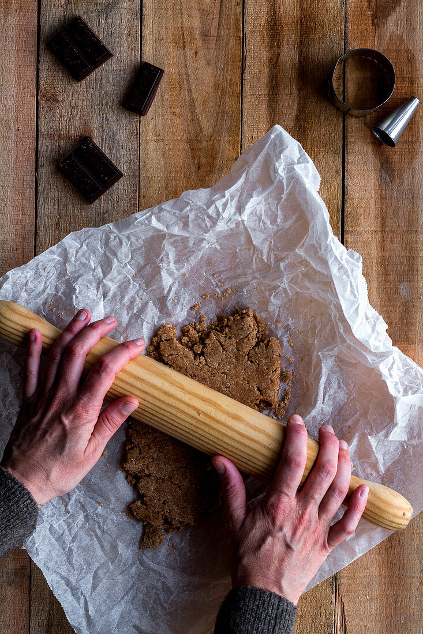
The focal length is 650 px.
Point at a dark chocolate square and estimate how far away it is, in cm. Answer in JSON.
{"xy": [89, 170], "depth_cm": 62.6}
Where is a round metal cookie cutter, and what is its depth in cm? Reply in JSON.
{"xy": [380, 63], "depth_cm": 63.9}
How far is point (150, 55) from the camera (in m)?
0.640
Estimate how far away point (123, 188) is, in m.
0.636
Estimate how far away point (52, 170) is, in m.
0.639
